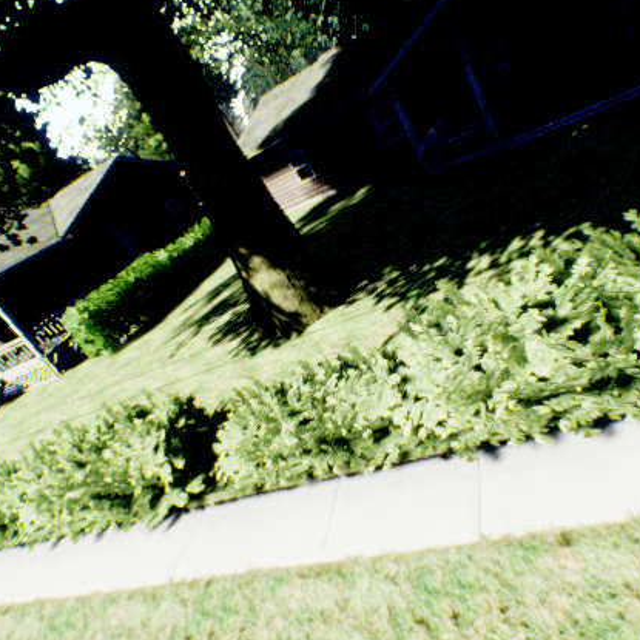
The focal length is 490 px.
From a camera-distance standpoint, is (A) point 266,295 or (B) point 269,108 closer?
(A) point 266,295

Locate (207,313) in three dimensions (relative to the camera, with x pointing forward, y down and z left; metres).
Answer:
(17.01, -0.26, 3.80)

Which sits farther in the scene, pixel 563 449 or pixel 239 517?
pixel 239 517

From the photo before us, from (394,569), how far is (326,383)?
266cm

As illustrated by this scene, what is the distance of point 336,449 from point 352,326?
13.4 ft

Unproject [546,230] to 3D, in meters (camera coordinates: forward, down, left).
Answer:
(9.28, -1.75, -4.39)

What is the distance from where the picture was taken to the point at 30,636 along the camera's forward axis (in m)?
6.94

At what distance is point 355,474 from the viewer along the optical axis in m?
6.23

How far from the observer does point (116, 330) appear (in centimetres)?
1892

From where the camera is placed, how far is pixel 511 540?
4.42 m

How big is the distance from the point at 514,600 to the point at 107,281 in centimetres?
2300

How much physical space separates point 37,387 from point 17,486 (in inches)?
487

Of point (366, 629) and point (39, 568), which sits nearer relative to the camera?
point (366, 629)

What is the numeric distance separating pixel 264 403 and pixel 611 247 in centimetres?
491

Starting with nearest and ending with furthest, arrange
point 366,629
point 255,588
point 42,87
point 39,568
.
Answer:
point 366,629 < point 255,588 < point 39,568 < point 42,87

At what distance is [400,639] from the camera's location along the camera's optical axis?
423 centimetres

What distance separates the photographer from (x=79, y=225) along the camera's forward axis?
23.0m

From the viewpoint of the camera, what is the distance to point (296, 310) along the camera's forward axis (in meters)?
11.2

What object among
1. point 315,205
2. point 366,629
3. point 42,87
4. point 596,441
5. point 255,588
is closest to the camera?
point 366,629

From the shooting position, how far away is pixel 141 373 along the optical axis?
15.0 metres

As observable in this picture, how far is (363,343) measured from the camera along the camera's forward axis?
9.29 meters

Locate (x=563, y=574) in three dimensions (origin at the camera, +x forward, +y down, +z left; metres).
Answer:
(3.96, 2.01, -1.95)

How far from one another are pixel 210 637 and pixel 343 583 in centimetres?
155
